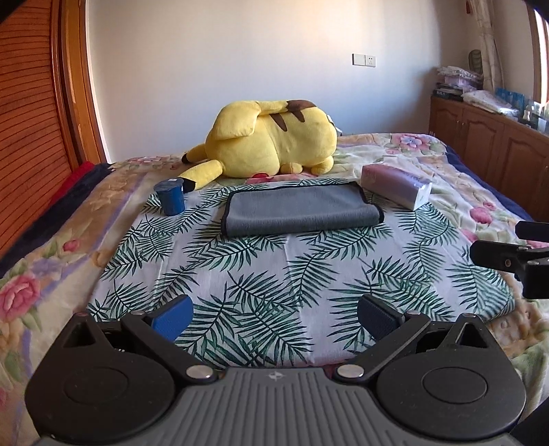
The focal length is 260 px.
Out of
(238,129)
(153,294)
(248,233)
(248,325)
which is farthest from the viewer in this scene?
(238,129)

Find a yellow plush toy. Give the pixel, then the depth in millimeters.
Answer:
[271, 141], 664 millimeters

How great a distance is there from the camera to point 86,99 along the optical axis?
1.17 m

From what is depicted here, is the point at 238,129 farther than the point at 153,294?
Yes

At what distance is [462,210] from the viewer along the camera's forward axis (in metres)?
0.52

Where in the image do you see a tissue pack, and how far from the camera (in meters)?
[396, 185], 0.495 meters

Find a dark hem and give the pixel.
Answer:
(226,212)

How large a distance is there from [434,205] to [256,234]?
0.43m

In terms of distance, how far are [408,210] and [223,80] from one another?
143.0 cm

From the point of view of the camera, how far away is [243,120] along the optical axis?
2.009 feet

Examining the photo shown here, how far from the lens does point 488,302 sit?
270 millimetres

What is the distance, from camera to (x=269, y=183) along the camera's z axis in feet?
2.01

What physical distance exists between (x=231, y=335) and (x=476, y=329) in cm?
25.1

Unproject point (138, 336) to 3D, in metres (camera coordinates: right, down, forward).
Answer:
(-0.047, 0.034, 0.074)

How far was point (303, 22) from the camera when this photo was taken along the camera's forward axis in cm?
117.9

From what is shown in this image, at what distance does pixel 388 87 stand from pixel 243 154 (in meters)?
1.44

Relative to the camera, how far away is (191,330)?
27.8cm

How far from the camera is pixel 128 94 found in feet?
4.34

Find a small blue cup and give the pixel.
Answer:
(170, 196)

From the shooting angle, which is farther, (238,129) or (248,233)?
(238,129)

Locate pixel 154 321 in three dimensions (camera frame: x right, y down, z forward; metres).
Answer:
(-0.053, 0.036, 0.098)
